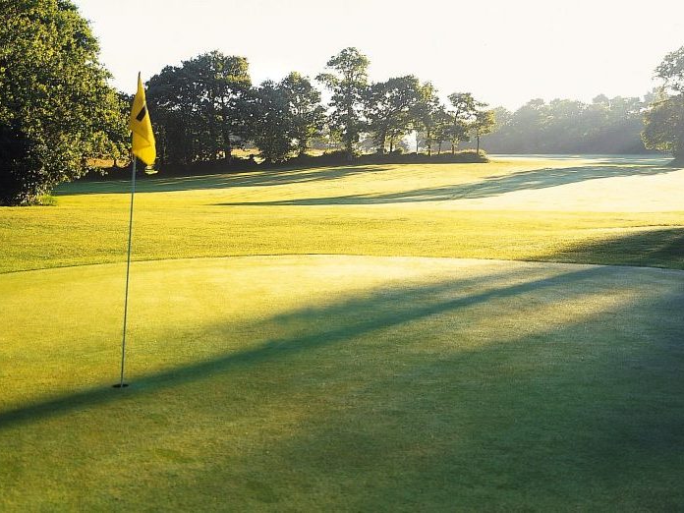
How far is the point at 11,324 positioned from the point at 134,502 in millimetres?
4053

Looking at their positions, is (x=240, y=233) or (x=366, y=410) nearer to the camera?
(x=366, y=410)

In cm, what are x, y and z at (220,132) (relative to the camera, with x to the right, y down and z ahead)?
(-1266, -1297, 6775)

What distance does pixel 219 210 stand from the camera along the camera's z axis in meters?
24.5

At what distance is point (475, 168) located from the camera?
5819 cm

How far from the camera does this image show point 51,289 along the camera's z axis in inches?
323

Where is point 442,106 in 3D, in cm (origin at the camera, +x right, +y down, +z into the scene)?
(1168, -1739, 7588)

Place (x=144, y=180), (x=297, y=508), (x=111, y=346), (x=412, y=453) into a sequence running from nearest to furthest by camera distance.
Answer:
1. (x=297, y=508)
2. (x=412, y=453)
3. (x=111, y=346)
4. (x=144, y=180)

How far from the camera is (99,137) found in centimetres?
2893

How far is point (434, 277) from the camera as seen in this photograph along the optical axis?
9.15m

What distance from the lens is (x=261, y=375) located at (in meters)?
4.76

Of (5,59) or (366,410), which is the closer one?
(366,410)

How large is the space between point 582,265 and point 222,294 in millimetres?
6242

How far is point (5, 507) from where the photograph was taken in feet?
9.40

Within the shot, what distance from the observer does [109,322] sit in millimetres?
6415

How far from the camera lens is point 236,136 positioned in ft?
228

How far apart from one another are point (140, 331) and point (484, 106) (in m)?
74.4

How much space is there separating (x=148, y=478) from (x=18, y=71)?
24150 mm

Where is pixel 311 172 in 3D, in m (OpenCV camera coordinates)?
(-2.80, -7.58, 58.74)

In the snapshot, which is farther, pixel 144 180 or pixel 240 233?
pixel 144 180

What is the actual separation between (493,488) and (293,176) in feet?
173

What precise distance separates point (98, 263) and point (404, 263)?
17.5ft

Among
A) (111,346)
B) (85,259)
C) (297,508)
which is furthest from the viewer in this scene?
(85,259)
